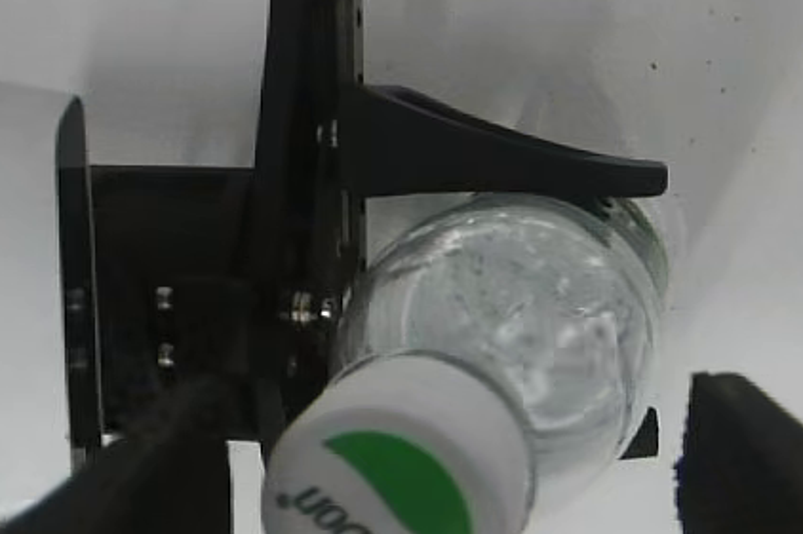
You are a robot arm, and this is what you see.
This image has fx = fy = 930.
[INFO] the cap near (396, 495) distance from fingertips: 0.7in
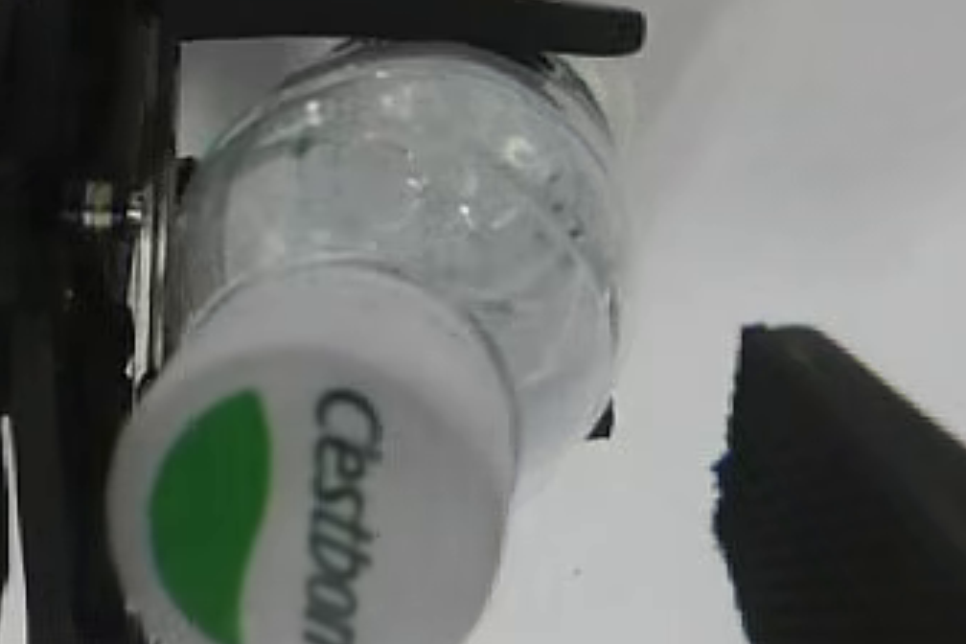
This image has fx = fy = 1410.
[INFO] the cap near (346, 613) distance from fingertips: 0.7in
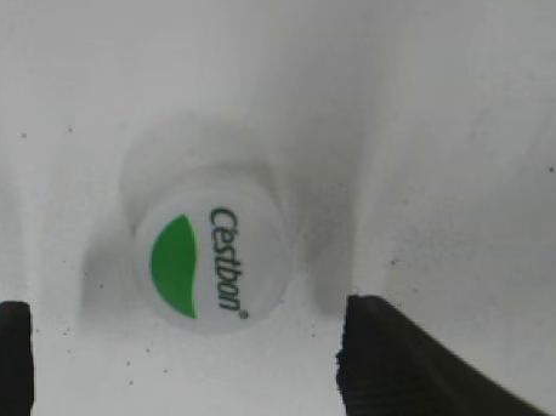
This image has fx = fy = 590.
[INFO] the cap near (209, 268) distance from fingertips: 1.0in
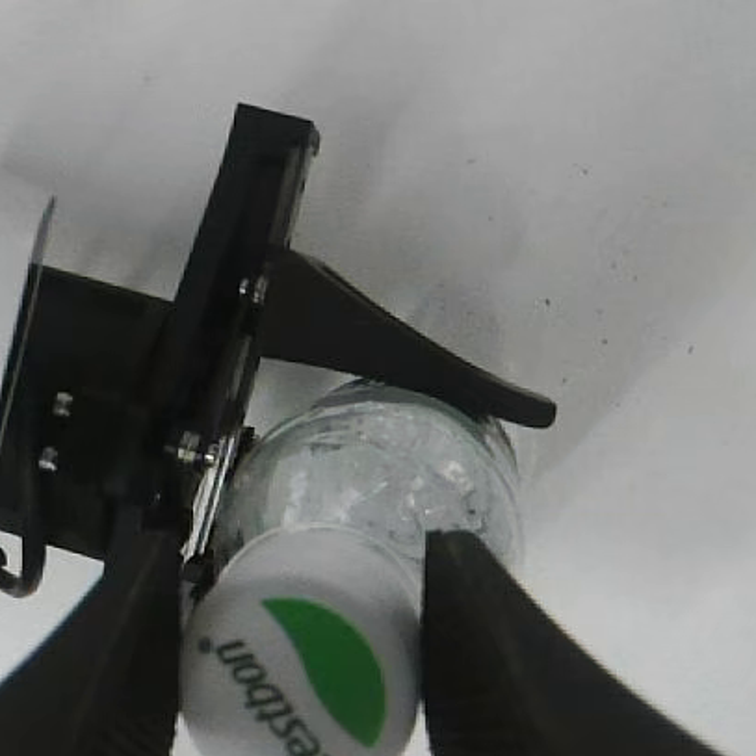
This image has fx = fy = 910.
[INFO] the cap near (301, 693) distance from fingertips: 0.7in
